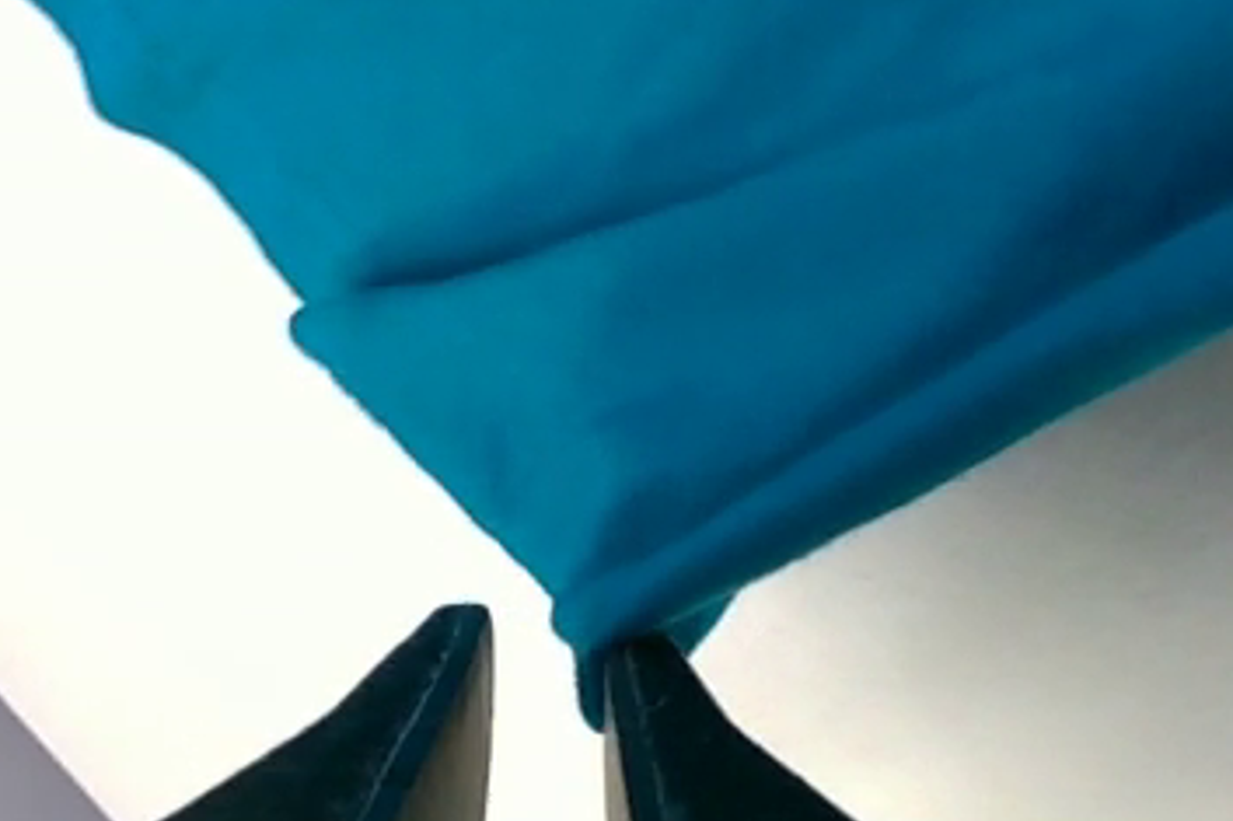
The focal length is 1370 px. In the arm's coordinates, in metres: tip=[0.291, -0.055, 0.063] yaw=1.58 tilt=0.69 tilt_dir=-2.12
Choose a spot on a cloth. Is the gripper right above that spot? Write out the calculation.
Cloth: at (745, 54)
Where the gripper would land: (739, 470)
Error right in the image: about -0.006 m
Error up in the image: about 0.052 m
Image right, in the arm's axes = (cos(yaw), sin(yaw)) = (cos(1.58), sin(1.58)) = (-0.009, 1.000)
Image up, in the arm's axes = (-sin(yaw), cos(yaw)) = (-1.000, -0.009)
Move = error right * image right + error up * image up = -0.006 * (-0.009, 1.000) + 0.052 * (-1.000, -0.009) = (-0.052, -0.006) m
Target = tip + move = (0.291, -0.055) + (-0.052, -0.006) = (0.239, -0.061) m
Length of the move = sqrt((-0.052)^2 + (-0.006)^2) = 0.052 m
Lined up (within 0.02 m)? 0.052 >= 0.02, so no
